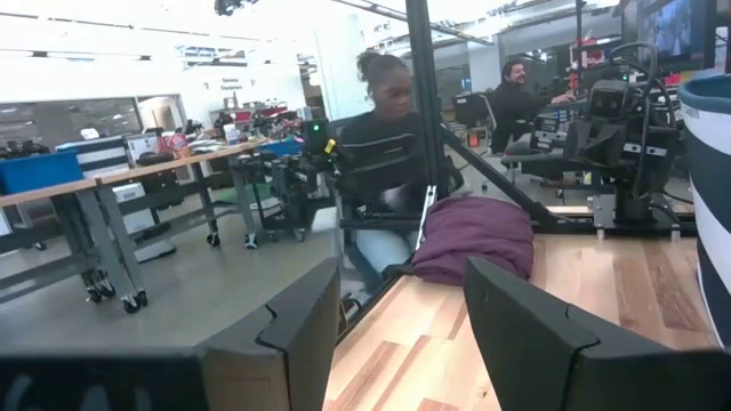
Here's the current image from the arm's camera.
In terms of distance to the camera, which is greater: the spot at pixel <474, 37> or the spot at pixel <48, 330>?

The spot at pixel <474, 37>, it's more distant.

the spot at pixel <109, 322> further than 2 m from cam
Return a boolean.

true

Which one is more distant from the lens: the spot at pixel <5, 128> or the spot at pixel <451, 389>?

The spot at pixel <5, 128> sits farther back.

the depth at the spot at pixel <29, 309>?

Depth: 3.0 m.

